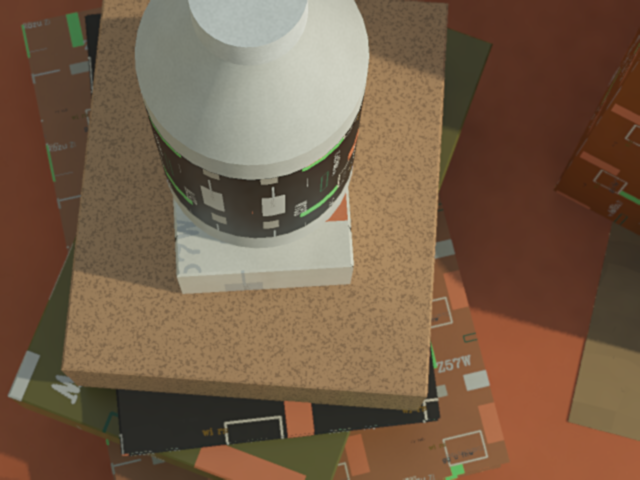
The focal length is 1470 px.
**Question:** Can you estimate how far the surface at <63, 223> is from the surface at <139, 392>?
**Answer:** 10.1 centimeters

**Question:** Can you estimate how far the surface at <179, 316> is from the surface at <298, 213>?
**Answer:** 8.1 centimeters

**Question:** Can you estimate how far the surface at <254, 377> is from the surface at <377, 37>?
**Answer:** 13.5 centimeters

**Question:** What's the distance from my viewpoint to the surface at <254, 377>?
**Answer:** 51.7 centimeters

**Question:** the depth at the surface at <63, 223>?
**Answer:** 62.3 centimeters

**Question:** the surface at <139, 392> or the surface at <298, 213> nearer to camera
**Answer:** the surface at <298, 213>

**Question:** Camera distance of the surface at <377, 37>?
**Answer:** 54.7 centimeters

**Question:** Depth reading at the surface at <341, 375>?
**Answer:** 51.8 centimeters

